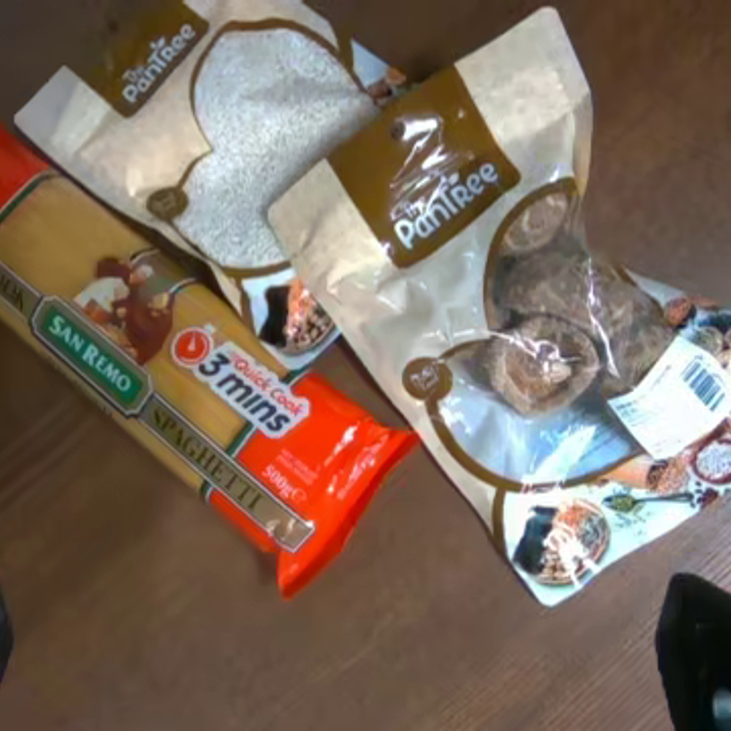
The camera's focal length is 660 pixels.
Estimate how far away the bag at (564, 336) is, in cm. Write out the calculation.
Real size ≈ 22.7 cm
Endpoints: (396, 100), (691, 515)
Size in pixels = sqrt((691 - 396)^2 + (515 - 100)^2) = 509 px
Depth = focal length * real size / size in pixels = 660 * 22.7 / 509 = 29.4 cm
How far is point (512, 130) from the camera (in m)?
0.30
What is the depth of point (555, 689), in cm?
30.5
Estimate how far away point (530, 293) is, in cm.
28.9
